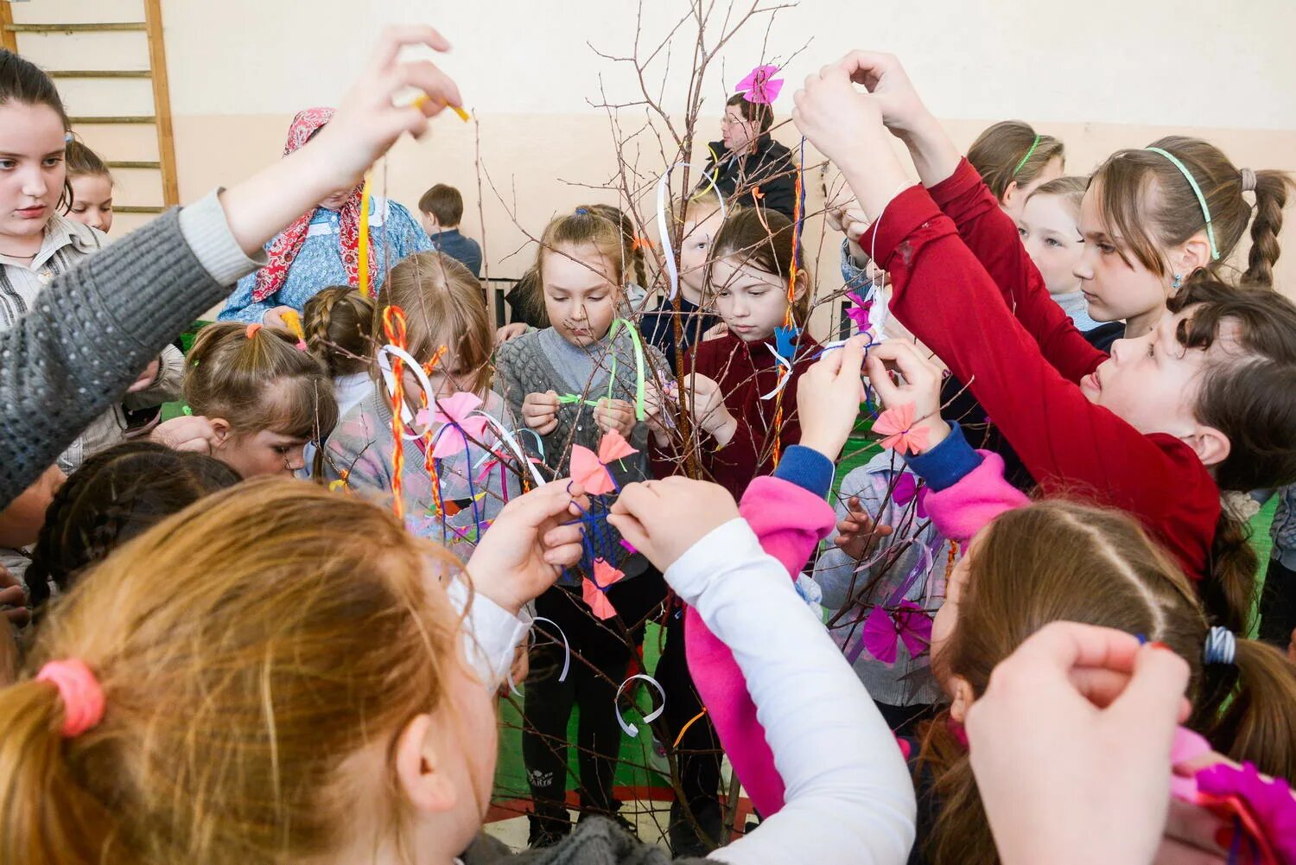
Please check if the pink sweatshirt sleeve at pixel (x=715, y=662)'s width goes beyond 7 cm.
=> yep
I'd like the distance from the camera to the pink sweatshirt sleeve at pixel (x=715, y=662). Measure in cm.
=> Estimated at 130.8 cm.
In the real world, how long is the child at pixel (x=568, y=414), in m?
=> Around 1.222 m, longest side.
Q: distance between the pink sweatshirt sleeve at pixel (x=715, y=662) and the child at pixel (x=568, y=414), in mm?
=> I get 1013 mm.
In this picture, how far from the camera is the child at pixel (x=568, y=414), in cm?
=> 224.9 cm, roughly.
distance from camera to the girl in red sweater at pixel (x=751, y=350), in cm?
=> Somewhere near 242.6 cm.
